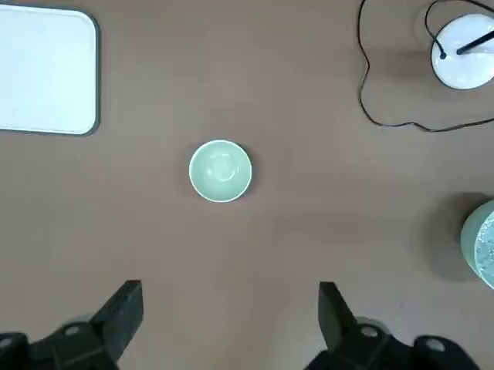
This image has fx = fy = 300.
The small pale green bowl seen at (220, 169) measures 124 mm across.
